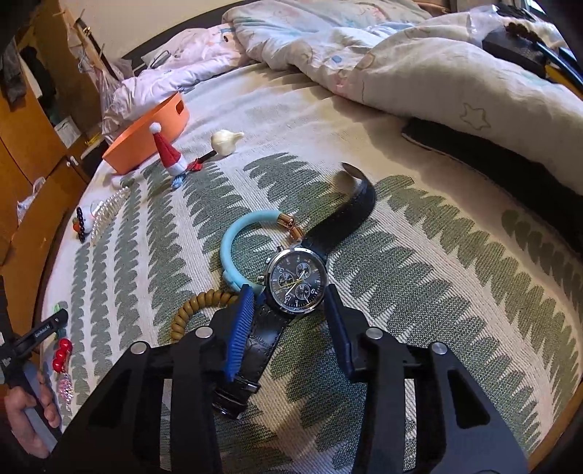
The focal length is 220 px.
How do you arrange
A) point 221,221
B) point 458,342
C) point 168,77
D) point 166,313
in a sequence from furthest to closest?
point 168,77
point 221,221
point 166,313
point 458,342

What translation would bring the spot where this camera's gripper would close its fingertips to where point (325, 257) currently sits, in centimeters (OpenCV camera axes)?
(2.2, -2.2, 0.6)

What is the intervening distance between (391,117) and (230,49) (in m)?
0.85

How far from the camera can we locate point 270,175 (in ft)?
0.62

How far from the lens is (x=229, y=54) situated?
2.206 feet

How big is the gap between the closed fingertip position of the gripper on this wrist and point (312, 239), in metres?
0.04

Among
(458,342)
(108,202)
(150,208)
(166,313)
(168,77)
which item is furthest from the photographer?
(168,77)

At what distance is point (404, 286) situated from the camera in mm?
112

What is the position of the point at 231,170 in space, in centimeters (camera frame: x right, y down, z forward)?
(-5.5, -6.2, 20.9)

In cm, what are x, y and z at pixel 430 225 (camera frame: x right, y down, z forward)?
(9.8, -0.6, 13.2)

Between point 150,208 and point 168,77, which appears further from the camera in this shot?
point 168,77

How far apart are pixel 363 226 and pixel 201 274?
0.12 meters

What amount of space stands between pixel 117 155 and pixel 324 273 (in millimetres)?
441

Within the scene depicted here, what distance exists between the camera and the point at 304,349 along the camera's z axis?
11.0 centimetres

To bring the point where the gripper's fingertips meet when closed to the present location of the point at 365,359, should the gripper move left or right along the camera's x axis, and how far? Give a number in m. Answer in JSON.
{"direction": "right", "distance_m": 0.026}

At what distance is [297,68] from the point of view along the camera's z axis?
0.41 m

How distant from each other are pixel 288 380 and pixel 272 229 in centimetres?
10.0

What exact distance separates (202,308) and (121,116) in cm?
96.1

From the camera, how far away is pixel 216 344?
0.07 meters

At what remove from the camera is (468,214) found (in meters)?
0.13

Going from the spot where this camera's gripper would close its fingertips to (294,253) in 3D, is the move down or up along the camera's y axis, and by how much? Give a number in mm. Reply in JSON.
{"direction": "up", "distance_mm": 26}

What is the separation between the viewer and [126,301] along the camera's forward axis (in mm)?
165

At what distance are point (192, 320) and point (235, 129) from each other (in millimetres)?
262

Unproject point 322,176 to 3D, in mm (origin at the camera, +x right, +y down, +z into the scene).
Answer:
(28, -47, 179)

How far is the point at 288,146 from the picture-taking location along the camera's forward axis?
0.23m

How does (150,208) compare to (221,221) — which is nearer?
(221,221)

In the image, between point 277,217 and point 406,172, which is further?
point 406,172
